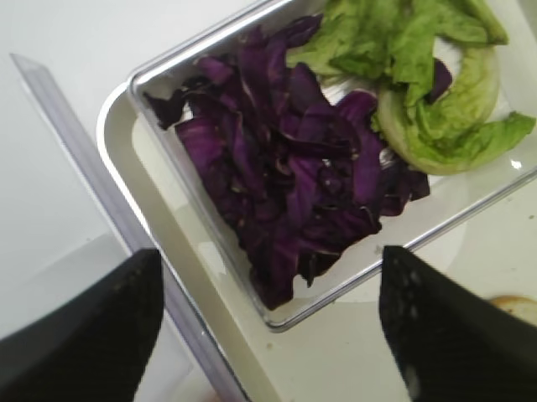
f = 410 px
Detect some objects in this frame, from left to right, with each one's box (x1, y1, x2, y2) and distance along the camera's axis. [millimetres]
1. clear plastic strip: [12, 54, 249, 402]; 223 mm
2. beige tray: [96, 85, 281, 402]; 218 mm
3. clear plastic container: [128, 0, 537, 331]; 242 mm
4. purple cabbage: [147, 16, 429, 309]; 212 mm
5. green lettuce: [288, 0, 408, 80]; 217 mm
6. green lettuce: [377, 47, 535, 175]; 226 mm
7. green lettuce: [389, 0, 504, 107]; 227 mm
8. purple cabbage: [425, 59, 453, 104]; 224 mm

